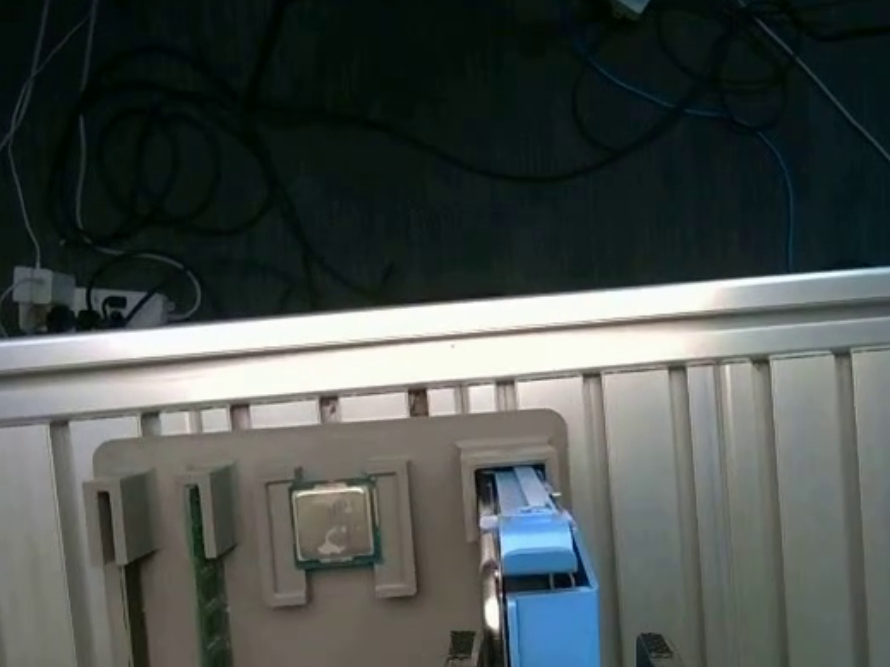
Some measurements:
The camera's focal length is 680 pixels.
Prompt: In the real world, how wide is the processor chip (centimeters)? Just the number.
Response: 3

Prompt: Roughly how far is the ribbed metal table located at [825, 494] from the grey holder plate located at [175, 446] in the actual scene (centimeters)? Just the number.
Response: 30

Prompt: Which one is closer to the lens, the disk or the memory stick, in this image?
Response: disk

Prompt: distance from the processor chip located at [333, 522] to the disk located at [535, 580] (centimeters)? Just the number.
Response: 16

